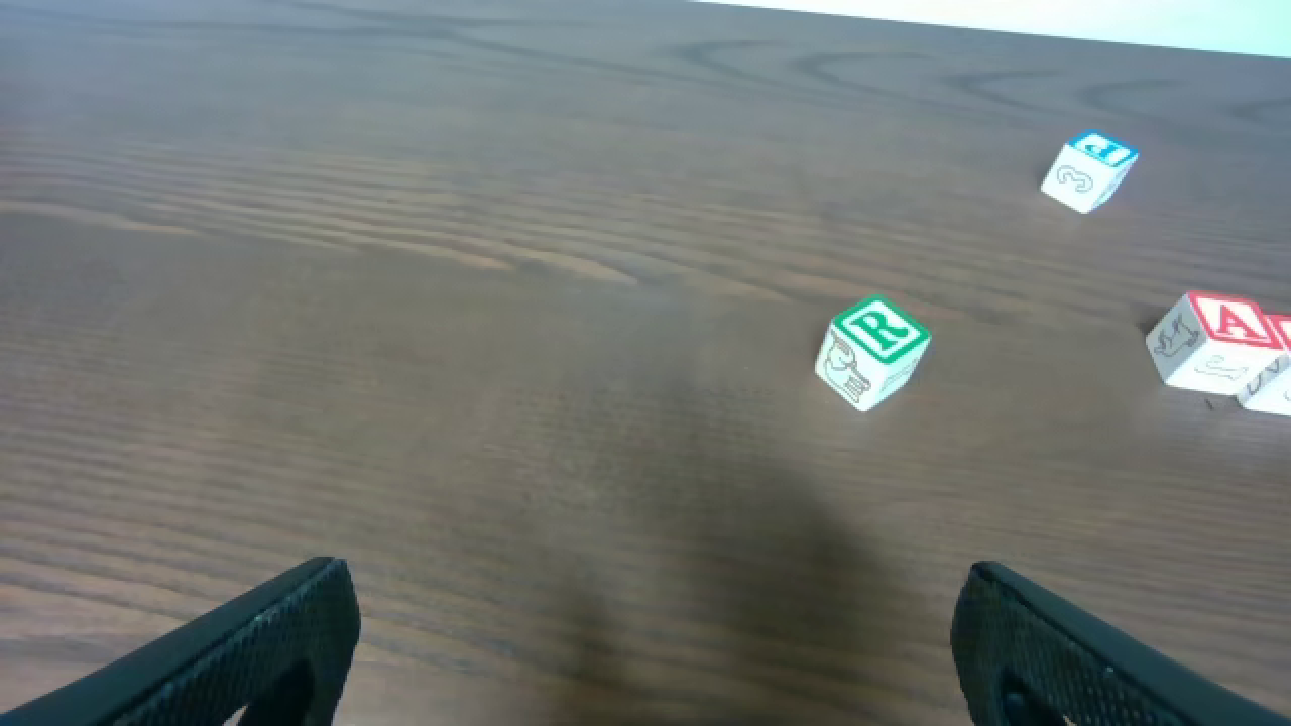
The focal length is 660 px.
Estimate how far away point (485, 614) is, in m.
0.212
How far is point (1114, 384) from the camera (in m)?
0.287
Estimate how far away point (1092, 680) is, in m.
0.067
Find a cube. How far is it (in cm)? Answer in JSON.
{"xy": [876, 339], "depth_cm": 25.7}
